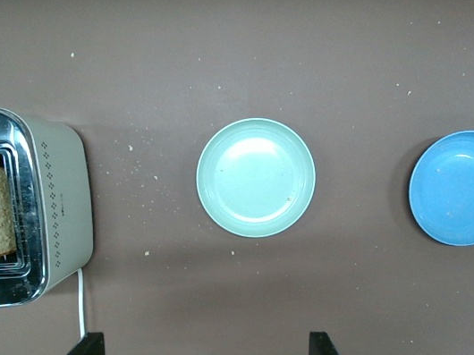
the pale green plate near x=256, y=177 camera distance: 0.600m
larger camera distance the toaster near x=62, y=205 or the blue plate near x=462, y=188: the blue plate
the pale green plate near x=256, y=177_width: 0.201m
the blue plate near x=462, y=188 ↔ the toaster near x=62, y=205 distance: 0.660m
